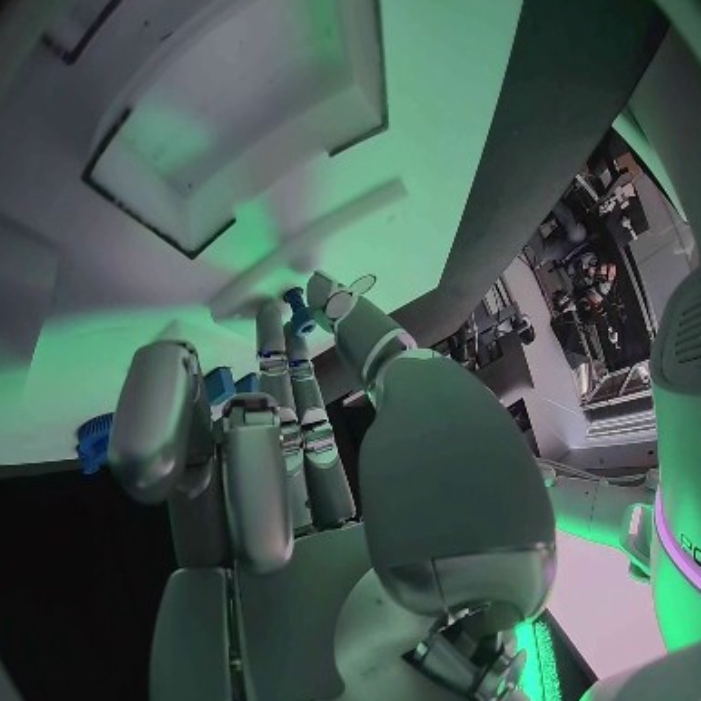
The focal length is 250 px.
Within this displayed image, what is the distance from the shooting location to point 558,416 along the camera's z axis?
269.5cm

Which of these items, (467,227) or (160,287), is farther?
(467,227)

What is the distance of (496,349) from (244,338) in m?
1.63

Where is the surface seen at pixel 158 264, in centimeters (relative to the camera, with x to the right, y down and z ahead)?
(-7.6, -2.9, 7.9)

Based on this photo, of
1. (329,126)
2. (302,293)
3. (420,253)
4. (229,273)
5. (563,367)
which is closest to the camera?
(329,126)

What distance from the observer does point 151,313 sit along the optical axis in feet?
0.31

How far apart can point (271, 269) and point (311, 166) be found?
0.05 metres

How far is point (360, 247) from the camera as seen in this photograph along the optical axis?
13.0cm

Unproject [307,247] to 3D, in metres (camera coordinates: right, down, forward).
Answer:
(-0.020, -0.039, 0.111)

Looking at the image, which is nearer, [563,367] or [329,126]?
[329,126]

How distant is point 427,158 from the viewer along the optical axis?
10.0 cm

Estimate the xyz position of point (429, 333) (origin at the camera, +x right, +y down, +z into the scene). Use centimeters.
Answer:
(16.3, -3.1, 49.2)

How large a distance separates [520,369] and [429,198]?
1607 mm

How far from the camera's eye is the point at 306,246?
4.35 inches

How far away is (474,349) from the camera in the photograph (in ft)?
4.79

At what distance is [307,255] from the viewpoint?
0.377 feet

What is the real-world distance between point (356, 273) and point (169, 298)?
4.16 inches

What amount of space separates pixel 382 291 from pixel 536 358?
3.59 metres

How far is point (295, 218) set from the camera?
9.9cm

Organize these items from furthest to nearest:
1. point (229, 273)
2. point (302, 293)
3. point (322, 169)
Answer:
point (302, 293)
point (229, 273)
point (322, 169)

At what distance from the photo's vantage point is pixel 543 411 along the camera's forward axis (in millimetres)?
2756
